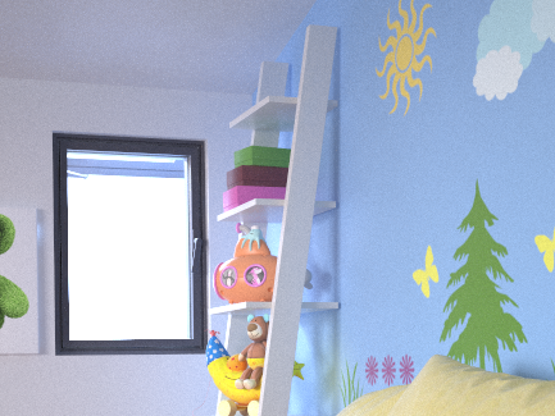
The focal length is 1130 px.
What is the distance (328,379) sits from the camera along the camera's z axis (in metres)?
3.07

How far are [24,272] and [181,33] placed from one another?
2.77ft

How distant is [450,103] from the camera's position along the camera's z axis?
8.22 feet

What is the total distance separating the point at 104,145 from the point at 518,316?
1782 mm

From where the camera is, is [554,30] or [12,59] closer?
[554,30]

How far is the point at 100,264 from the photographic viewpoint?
3575 millimetres

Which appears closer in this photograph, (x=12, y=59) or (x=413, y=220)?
(x=413, y=220)

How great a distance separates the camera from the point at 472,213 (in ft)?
7.85

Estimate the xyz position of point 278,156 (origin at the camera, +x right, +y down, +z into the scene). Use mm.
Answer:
(3, -140, 3214)

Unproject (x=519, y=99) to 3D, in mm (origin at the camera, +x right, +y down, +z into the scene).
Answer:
(468, -207, 2245)

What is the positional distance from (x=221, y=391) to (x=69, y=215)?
2.77 ft

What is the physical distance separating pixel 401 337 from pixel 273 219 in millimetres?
717

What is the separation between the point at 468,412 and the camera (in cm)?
177

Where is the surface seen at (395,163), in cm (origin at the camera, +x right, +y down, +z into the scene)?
(28, -10, 275)

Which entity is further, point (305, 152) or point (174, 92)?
point (174, 92)

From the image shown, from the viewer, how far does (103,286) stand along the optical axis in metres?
3.57

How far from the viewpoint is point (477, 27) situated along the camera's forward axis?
7.92ft

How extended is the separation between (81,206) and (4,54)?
0.52 meters

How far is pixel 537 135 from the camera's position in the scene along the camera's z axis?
2.18 m

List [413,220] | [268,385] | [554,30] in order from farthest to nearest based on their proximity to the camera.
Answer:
[268,385] > [413,220] > [554,30]

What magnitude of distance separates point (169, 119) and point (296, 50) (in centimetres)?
51

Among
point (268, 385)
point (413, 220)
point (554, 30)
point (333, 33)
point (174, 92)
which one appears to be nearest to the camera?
point (554, 30)

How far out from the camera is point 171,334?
3.62 metres
